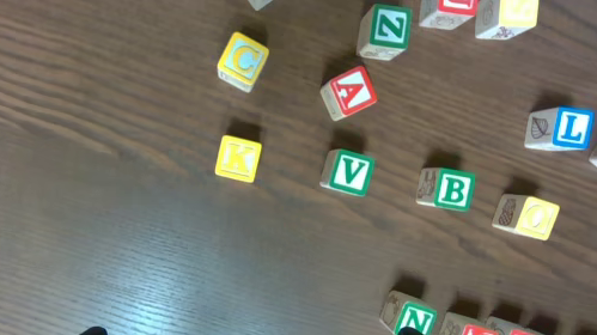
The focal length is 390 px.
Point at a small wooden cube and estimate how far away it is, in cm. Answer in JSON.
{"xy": [525, 213], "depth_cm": 30.8}
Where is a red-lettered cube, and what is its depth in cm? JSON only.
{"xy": [347, 93], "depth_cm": 29.0}
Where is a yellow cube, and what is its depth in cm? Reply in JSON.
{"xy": [243, 58], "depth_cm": 28.3}
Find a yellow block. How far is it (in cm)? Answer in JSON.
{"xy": [238, 151], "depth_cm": 29.0}
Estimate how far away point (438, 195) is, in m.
0.303
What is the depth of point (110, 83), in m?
0.309
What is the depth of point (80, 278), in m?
0.324
